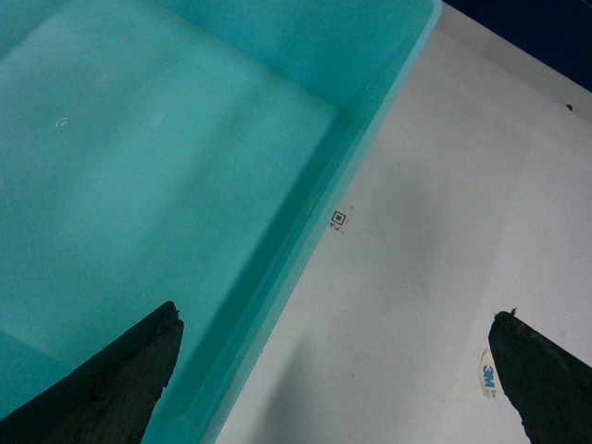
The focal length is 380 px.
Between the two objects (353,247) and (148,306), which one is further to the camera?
(353,247)

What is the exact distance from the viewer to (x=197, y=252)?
0.22 m

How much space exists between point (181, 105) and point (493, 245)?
0.771 ft

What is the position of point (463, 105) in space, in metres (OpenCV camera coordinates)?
(0.135, -0.094, 0.300)

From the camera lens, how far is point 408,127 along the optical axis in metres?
0.28

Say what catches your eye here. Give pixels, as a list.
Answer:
- small code tag (339, 219)

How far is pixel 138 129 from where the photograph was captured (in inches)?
9.41

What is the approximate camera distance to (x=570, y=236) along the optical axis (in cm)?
27.9

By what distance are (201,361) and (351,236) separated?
0.12 m

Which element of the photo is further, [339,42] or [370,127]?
[339,42]

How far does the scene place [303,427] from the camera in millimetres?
197

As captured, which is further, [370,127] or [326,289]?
[326,289]

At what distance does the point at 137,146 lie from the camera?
0.23 metres

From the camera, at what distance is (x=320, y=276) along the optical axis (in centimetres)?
22.7

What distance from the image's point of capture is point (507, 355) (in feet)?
0.30

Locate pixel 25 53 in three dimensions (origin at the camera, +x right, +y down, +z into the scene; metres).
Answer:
(-0.170, -0.106, 0.241)

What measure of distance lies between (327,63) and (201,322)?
7.00 inches

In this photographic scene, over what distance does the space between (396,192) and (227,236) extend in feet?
0.39
